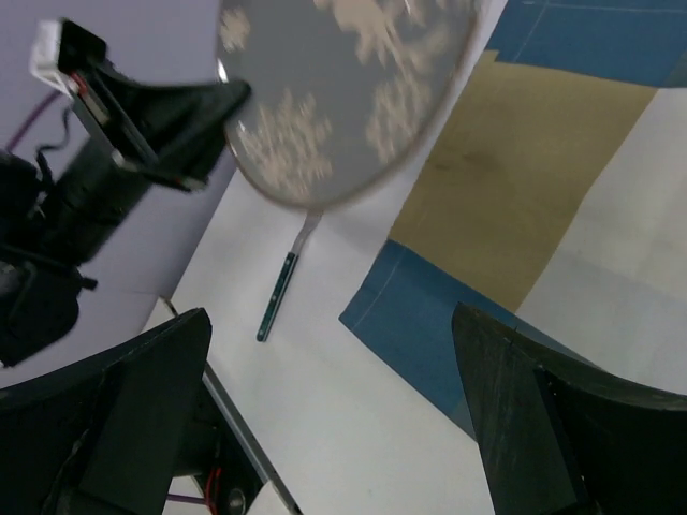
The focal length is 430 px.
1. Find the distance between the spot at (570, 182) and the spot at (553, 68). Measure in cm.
Somewhere around 11.0 cm.
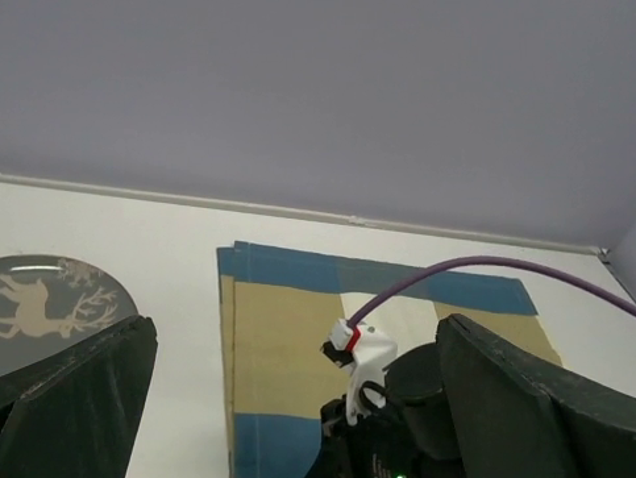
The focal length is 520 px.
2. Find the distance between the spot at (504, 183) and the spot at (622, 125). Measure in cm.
Somewhere around 20.1 cm.
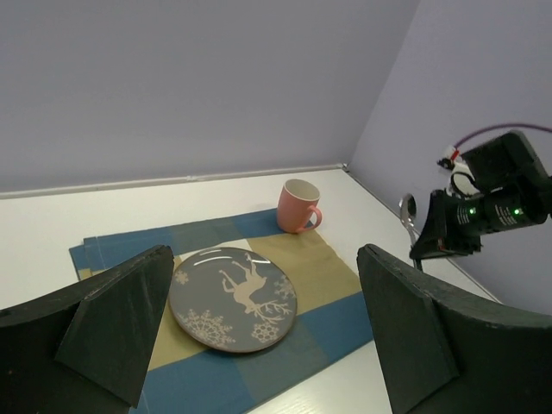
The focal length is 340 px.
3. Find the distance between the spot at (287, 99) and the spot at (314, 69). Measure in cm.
Somewhere around 9.7 cm.
